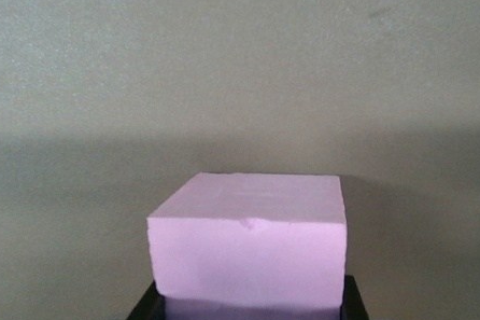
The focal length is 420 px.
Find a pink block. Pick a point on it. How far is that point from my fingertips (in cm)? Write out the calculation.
Where the fingertips would meet: at (256, 307), depth ≈ 16.4 cm
Pink block: at (246, 240), depth ≈ 12.8 cm
Ahead = object depth − fingertip depth = 12.8 − 16.4 = -3.6 cm
Right of the fingertips ≈ 0.0 cm
Down from the fingertips ≈ -3.4 cm
Total distance = √(ahead² + right² + down²) = √((-3.6)² + 0.0² + (-3.4)²) = 5.0 cm
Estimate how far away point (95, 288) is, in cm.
19.8
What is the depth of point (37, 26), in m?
0.182
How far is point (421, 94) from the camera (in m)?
0.189
